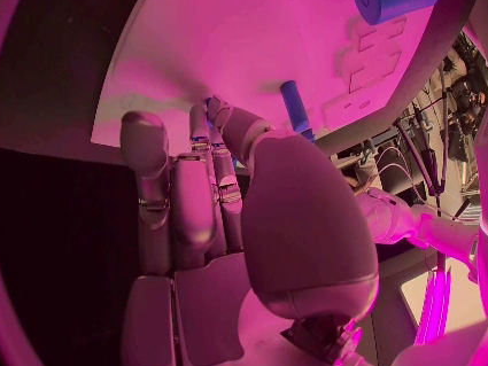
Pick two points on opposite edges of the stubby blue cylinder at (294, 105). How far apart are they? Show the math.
True size ≈ 4.3 cm
Edges: (287, 81), (302, 130)
Size in the image = √((302 − 287)² + (130 − 81)²) = 51 px
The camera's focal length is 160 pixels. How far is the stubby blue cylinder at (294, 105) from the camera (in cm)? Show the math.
Depth = focal length × true size / size in the image = 160 × 4.3 / 51 = 13.5 cm
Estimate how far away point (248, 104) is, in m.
0.179
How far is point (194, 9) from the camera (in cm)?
7.4
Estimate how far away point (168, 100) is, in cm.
13.4
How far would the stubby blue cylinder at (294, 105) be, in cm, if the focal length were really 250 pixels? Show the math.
Depth = focal length × true size / size in the image = 250 × 4.3 / 51 = 21.1 cm
